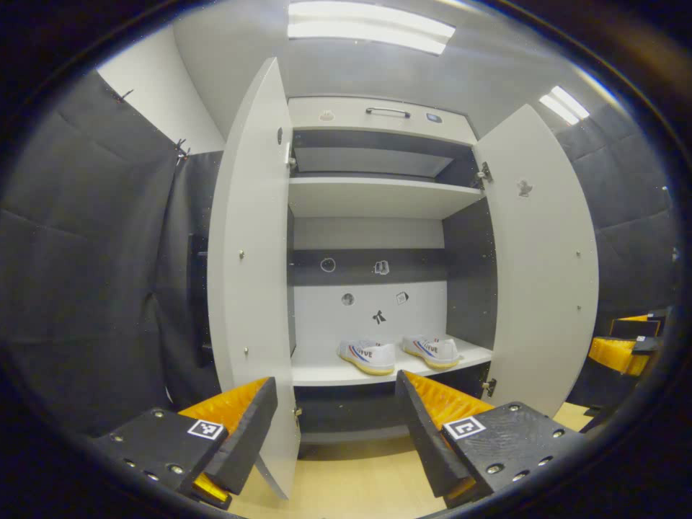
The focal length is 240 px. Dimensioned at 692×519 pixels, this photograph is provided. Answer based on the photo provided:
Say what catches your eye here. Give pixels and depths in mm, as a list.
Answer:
- open shoe cabinet (373, 199): 630 mm

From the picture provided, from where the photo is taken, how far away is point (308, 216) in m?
0.805

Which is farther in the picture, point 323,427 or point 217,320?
point 323,427

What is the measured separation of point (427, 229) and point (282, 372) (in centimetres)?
74.3

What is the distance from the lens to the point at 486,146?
46.5 cm

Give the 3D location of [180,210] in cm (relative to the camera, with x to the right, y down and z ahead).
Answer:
(-91.9, -31.8, 102.5)

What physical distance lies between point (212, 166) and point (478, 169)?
1373 mm

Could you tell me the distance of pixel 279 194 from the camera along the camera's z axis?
39.1 cm

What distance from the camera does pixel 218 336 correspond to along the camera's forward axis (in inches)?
6.17

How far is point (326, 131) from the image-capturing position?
519 mm

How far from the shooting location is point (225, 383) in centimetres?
15.2

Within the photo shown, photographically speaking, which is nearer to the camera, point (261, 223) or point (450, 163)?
point (261, 223)

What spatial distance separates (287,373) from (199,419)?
1.272 ft

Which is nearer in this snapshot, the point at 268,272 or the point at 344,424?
the point at 268,272

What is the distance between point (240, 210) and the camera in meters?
0.201

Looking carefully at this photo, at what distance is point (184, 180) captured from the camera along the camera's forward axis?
1073 mm

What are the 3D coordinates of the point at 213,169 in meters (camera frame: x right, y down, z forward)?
(-0.786, -0.625, 1.131)

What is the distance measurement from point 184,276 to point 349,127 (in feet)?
3.437
